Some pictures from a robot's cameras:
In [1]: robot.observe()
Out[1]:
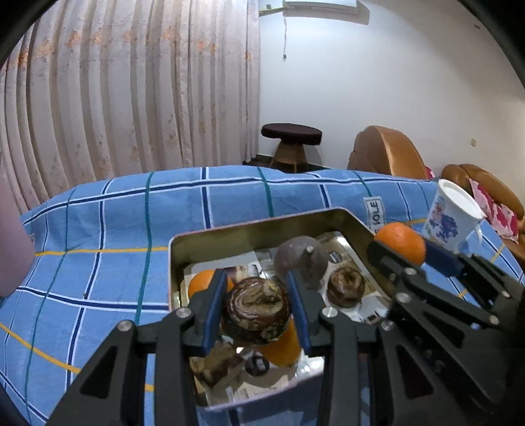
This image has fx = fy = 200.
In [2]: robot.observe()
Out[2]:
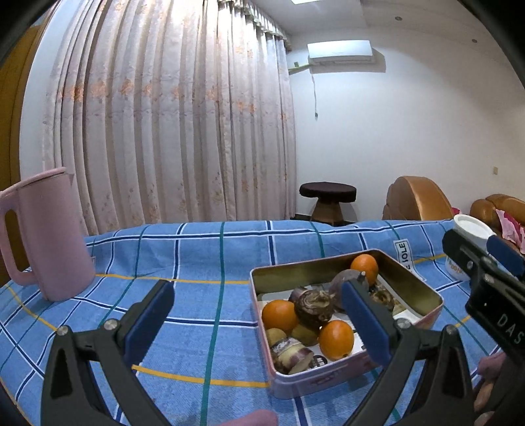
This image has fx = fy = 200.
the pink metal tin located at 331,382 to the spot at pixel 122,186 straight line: 107.5 cm.
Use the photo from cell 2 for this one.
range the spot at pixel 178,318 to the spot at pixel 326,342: 17.3 cm.
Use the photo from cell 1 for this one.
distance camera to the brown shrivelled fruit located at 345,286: 16.2 cm.
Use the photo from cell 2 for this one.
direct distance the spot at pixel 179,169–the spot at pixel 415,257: 117.2 cm.
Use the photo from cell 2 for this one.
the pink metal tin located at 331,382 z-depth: 11.9 cm.
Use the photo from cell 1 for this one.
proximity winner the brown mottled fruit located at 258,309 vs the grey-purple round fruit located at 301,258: The brown mottled fruit.
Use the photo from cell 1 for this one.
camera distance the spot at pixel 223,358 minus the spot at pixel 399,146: -82.3 cm.
